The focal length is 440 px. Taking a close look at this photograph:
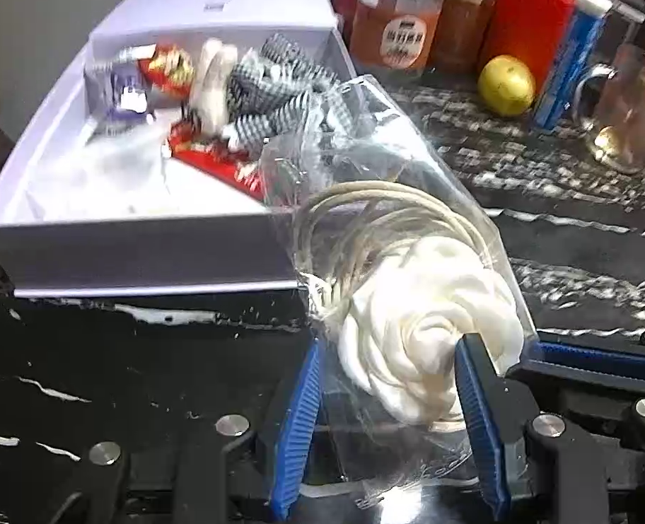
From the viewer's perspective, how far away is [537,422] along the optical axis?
74 mm

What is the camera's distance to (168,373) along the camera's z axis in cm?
20.3

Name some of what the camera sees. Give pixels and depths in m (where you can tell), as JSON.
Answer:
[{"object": "open white box", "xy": [139, 247], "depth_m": 0.201}, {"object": "yellow fruit", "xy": [505, 83], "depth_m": 0.346}, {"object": "white fabric flower", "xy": [428, 339], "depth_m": 0.115}, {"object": "blue tube", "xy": [570, 55], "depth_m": 0.305}, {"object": "glass mug", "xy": [620, 120]}, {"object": "red box", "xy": [536, 13], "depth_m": 0.327}]

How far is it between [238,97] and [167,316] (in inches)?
5.69

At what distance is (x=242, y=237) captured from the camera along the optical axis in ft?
0.676

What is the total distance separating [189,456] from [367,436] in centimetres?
6.3

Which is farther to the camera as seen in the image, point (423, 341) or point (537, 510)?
point (423, 341)

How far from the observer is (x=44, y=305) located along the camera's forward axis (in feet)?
0.711

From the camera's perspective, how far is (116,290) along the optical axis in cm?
22.6

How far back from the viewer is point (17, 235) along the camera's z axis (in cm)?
18.2

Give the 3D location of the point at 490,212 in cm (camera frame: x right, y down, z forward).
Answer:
(12.0, -3.5, 29.3)

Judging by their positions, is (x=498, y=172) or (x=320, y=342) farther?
(x=498, y=172)

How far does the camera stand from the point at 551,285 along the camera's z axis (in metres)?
0.255

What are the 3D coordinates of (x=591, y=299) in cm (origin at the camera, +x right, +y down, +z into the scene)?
(17.7, 2.8, 24.9)

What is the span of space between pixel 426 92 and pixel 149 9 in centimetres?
29.0

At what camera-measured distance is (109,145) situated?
234 mm

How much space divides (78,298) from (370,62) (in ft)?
1.080

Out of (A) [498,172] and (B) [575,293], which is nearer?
(B) [575,293]
